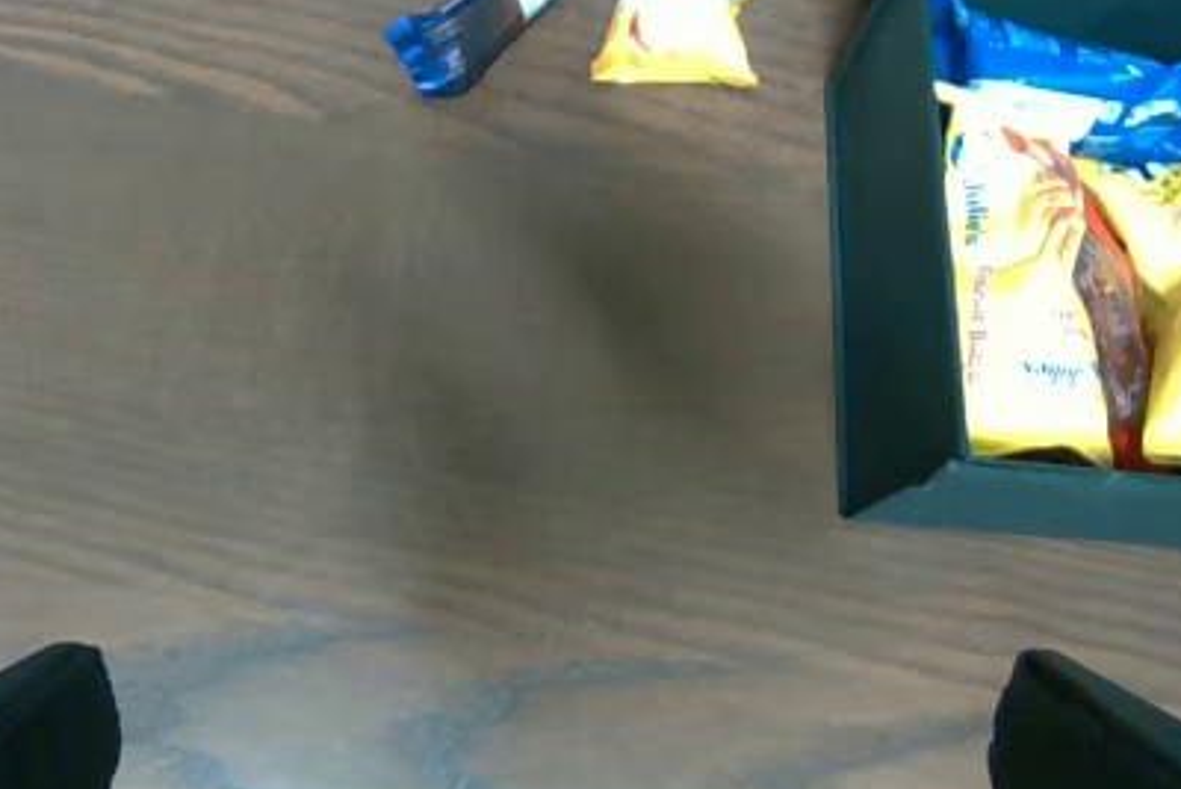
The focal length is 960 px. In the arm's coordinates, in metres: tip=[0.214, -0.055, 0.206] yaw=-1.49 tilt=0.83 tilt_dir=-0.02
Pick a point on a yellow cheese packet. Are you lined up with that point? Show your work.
Yellow cheese packet: pixel (674, 39)
Going straight down, the gripper lands at: (468, 720)
Offset right in the image ≈ 0.069 m
Offset up in the image ≈ 0.243 m
Image right, in the arm's axes = (cos(yaw), sin(yaw)) = (cos(-1.49), sin(-1.49)) = (0.081, -0.997)
Image up, in the arm's axes = (-sin(yaw), cos(yaw)) = (0.997, 0.081)
Move = offset right * image right + offset up * image up = 0.069 * (0.081, -0.997) + 0.243 * (0.997, 0.081) = (0.248, -0.049) m
Target = tip + move = (0.214, -0.055) + (0.248, -0.049) = (0.462, -0.104) m
Distance to move = sqrt(0.248^2 + (-0.049)^2) = 0.253 m
Lined up (within 0.02 m)? 0.253 >= 0.02, so no
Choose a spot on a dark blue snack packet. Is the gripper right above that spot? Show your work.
Dark blue snack packet: pixel (444, 39)
Going straight down, the gripper lands at: (468, 720)
Offset right in the image ≈ -0.018 m
Offset up in the image ≈ 0.235 m
Image right, in the arm's axes = (cos(yaw), sin(yaw)) = (cos(-1.49), sin(-1.49)) = (0.081, -0.997)
Image up, in the arm's axes = (-sin(yaw), cos(yaw)) = (0.997, 0.081)
Move = offset right * image right + offset up * image up = -0.018 * (0.081, -0.997) + 0.235 * (0.997, 0.081) = (0.233, 0.037) m
Target = tip + move = (0.214, -0.055) + (0.233, 0.037) = (0.447, -0.018) m
Distance to move = sqrt(0.233^2 + 0.037^2) = 0.236 m
Lined up (within 0.02 m)? 0.236 >= 0.02, so no
